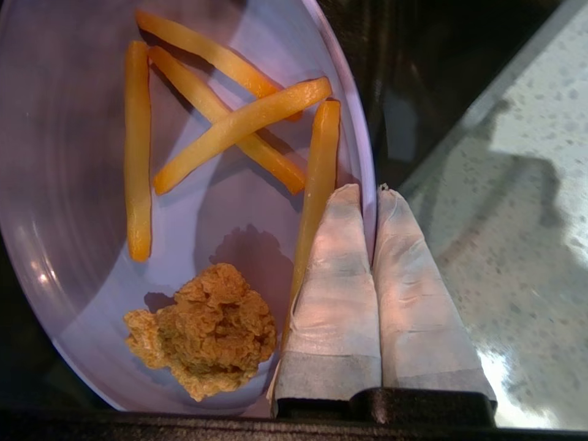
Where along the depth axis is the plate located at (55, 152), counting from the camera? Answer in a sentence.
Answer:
From the lens, the plate located at (55, 152) is about 7.8 in away.
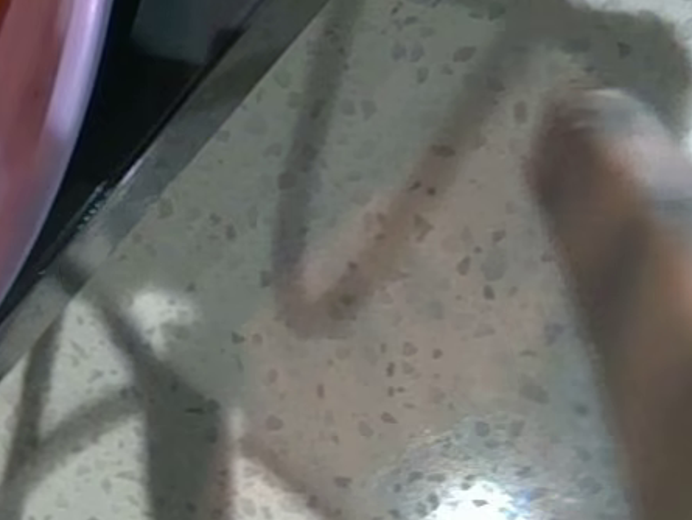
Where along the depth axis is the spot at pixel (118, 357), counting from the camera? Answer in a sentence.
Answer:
From the lens, the spot at pixel (118, 357) is about 7.7 in away.
